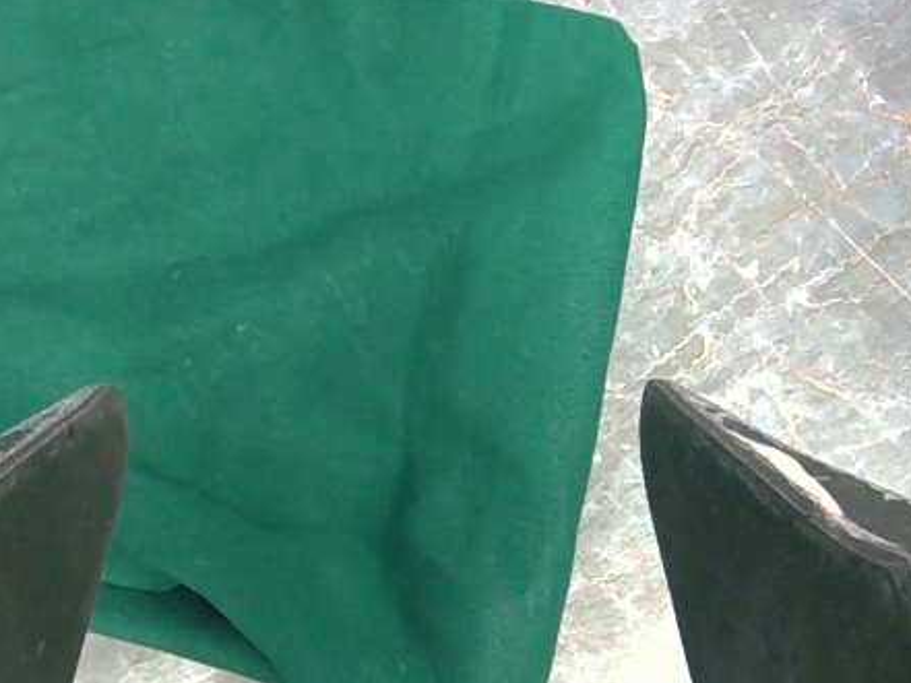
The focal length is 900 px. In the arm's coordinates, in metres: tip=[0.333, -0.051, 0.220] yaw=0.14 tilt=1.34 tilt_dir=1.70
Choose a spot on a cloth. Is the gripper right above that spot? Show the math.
Cloth: at (63, 122)
Where the gripper would land: (360, 554)
Offset right in the image: about -0.119 m
Offset up in the image: about 0.164 m
Image right, in the arm's axes = (cos(yaw), sin(yaw)) = (cos(0.14), sin(0.14)) = (0.990, 0.140)
Image up, in the arm's axes = (-sin(yaw), cos(yaw)) = (-0.140, 0.990)
Move = offset right * image right + offset up * image up = -0.119 * (0.990, 0.140) + 0.164 * (-0.140, 0.990) = (-0.141, 0.146) m
Goal = tip + move = (0.333, -0.051) + (-0.141, 0.146) = (0.192, 0.095) m
Distance to move = sqrt((-0.141)^2 + 0.146^2) = 0.203 m
Lined up (within 0.02 m)? 0.203 >= 0.02, so no
